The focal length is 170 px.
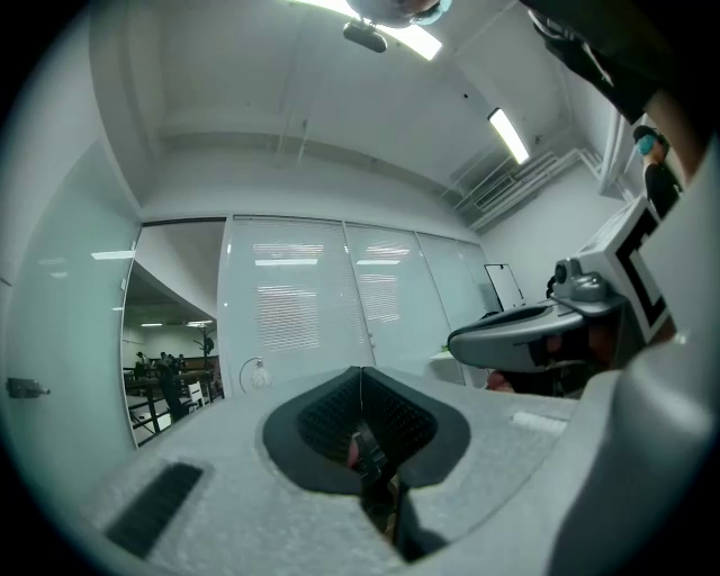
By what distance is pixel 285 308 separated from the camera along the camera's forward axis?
122.4 cm

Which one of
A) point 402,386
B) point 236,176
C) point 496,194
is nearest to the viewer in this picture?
point 402,386

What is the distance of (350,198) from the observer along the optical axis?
1943 mm

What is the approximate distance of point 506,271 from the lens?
2686mm

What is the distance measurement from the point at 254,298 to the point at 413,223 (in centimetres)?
218.0

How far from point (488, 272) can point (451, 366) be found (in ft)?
5.49

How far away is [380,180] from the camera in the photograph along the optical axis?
2389mm

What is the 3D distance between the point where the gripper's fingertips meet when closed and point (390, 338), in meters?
1.47

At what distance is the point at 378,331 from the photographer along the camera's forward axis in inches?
57.82

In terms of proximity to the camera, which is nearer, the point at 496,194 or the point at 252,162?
the point at 252,162

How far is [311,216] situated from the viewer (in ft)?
5.21

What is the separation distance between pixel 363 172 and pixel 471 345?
279.8 centimetres

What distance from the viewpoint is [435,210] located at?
110.46 inches

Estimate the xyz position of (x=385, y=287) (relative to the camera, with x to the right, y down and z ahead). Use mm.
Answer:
(250, 18, 1679)

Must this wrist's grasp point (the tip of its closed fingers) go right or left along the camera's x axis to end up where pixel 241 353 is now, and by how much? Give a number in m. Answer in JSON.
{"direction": "left", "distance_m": 0.820}

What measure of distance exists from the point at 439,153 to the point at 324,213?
6.871ft

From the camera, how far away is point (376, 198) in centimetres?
215.9

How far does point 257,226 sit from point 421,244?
77.29 inches

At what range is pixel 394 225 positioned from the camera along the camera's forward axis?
208.0 centimetres

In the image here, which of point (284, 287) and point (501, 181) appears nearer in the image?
point (284, 287)

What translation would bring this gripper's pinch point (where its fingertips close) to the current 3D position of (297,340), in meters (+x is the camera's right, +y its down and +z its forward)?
(-0.468, 0.350, 1.066)

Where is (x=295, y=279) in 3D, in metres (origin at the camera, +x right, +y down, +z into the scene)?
(-0.531, -0.049, 1.338)

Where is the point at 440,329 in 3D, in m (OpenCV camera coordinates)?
(0.913, 0.497, 1.802)

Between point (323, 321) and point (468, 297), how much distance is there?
2.15 metres

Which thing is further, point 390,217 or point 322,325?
point 390,217

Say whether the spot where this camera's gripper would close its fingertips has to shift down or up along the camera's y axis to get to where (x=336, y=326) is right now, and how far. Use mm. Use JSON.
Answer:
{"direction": "down", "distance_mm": 279}

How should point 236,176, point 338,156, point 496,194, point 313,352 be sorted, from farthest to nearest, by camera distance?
point 496,194 → point 338,156 → point 236,176 → point 313,352
